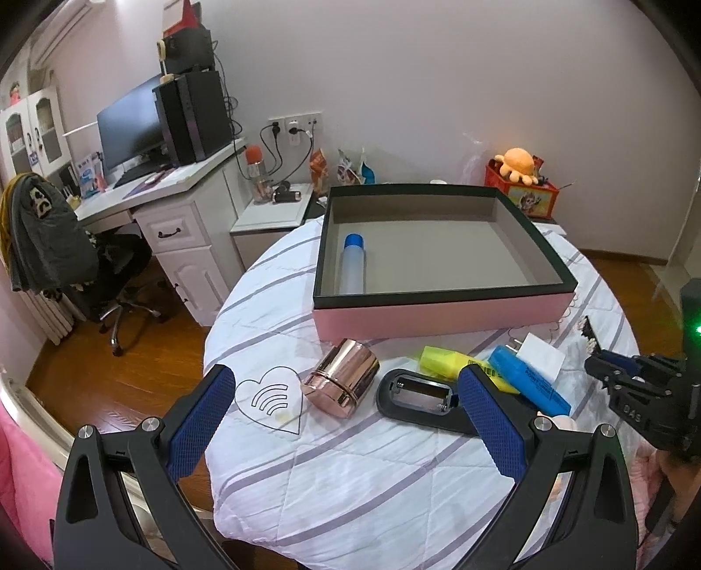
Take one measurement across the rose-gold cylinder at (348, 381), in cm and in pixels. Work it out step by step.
Real size ~ 4.2 cm
Edges: (319, 364), (366, 392)
Size in pixels = sqrt((366 - 319)**2 + (392 - 364)**2) = 55 px
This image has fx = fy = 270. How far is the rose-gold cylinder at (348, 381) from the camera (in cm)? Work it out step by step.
Depth = focal length * real size / size in pixels = 270 * 4.2 / 55 = 20.6 cm
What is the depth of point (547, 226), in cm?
93.3
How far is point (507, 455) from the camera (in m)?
0.061
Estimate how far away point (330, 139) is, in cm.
107.5
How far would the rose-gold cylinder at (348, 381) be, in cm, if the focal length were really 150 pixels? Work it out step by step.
Depth = focal length * real size / size in pixels = 150 * 4.2 / 55 = 11.5 cm
